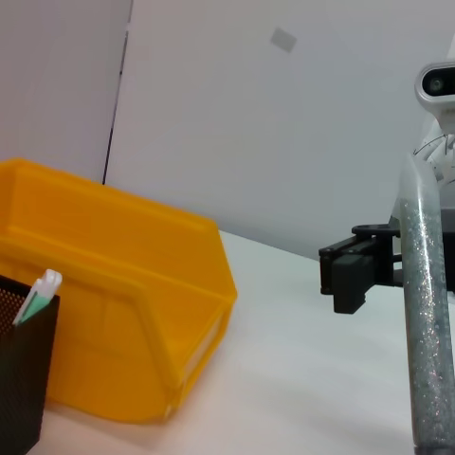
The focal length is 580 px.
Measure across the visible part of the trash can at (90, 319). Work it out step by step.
Actual size ≈ 17.3 cm
Edge pixels: (64, 405), (129, 195)
Apparent size = √((129 − 64)² + (405 − 195)²) = 220 px
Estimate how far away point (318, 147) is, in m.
0.776
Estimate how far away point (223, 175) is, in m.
0.806
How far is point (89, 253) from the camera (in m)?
0.502
